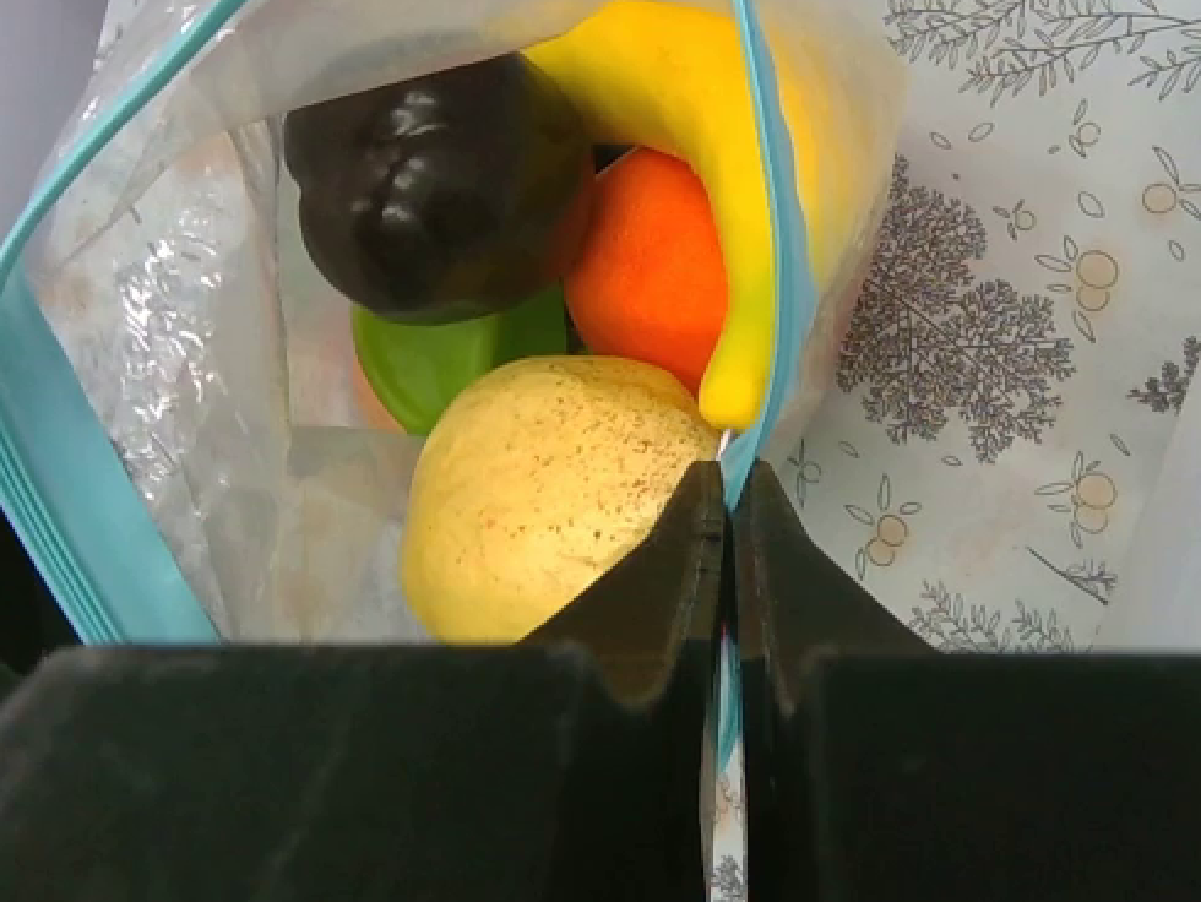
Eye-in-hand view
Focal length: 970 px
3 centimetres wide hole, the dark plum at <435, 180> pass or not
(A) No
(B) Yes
(A) No
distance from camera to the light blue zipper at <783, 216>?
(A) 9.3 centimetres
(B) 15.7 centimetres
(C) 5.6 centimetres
(B) 15.7 centimetres
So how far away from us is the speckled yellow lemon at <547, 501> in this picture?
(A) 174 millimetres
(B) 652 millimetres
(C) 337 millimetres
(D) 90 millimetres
(A) 174 millimetres
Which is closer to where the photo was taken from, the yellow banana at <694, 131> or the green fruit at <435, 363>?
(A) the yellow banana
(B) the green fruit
(A) the yellow banana
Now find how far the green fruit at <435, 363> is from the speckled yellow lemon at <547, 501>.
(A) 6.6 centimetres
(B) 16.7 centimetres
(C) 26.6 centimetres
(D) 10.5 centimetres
(A) 6.6 centimetres
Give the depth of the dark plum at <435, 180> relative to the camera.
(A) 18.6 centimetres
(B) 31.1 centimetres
(A) 18.6 centimetres
